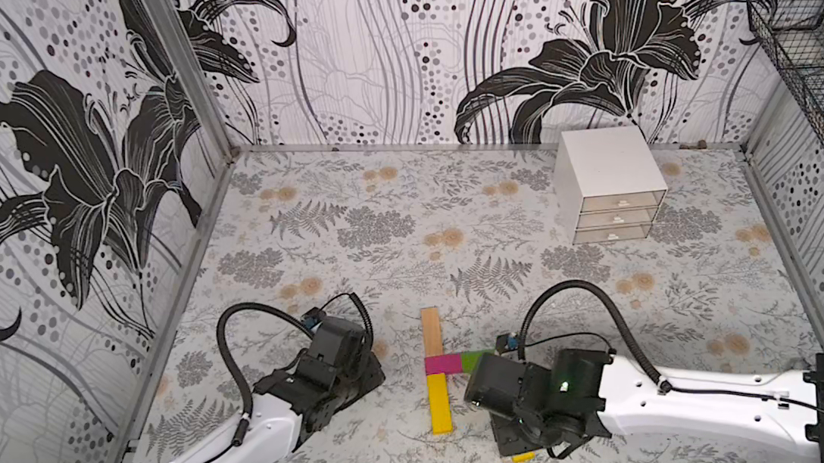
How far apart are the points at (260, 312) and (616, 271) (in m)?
0.628
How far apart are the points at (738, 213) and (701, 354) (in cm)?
34.5
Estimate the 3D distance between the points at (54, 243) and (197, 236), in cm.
39.0
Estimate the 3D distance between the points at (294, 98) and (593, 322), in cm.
75.6
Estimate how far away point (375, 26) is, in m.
1.047
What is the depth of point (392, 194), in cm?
115.8
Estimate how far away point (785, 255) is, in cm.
107.9
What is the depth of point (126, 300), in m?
0.919
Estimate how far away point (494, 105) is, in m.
1.194
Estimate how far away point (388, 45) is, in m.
1.081
